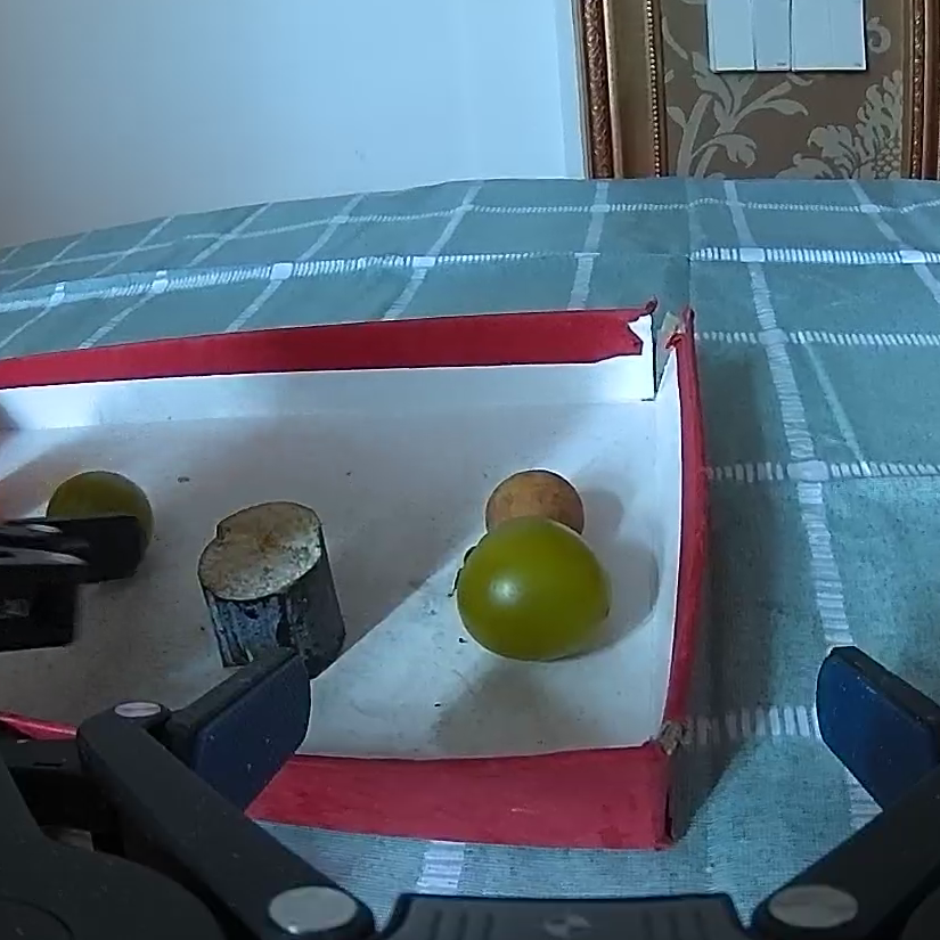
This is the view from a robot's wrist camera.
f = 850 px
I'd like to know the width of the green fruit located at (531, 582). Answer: ~3.6 cm.
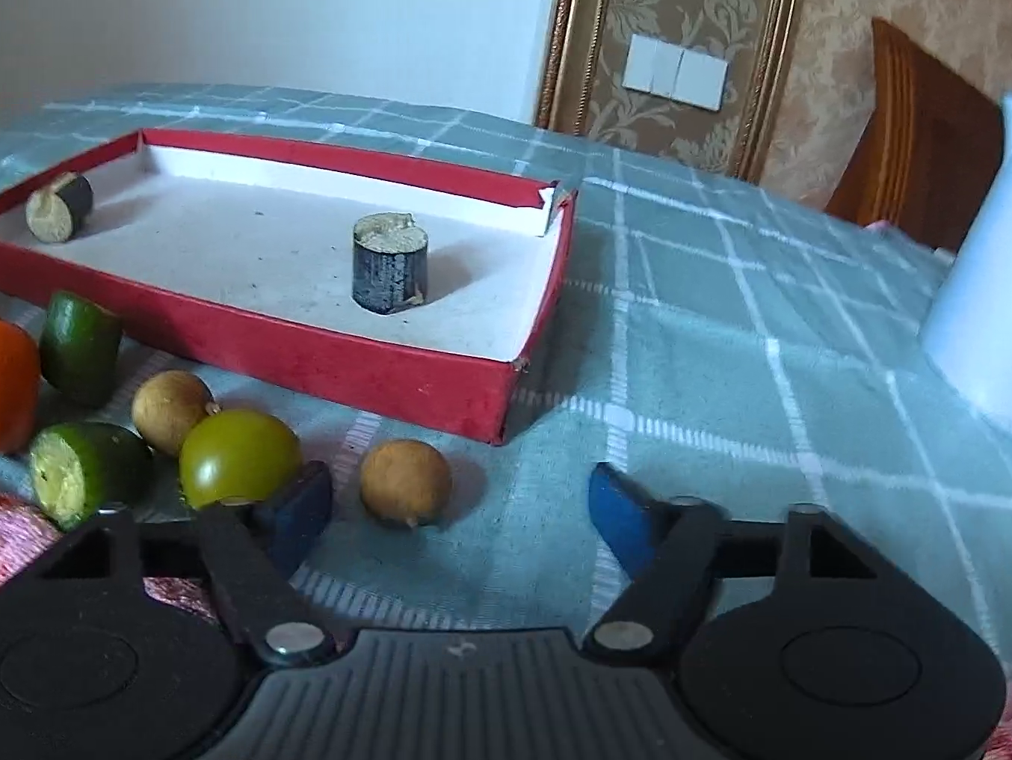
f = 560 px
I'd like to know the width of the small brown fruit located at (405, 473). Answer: ~2.6 cm.
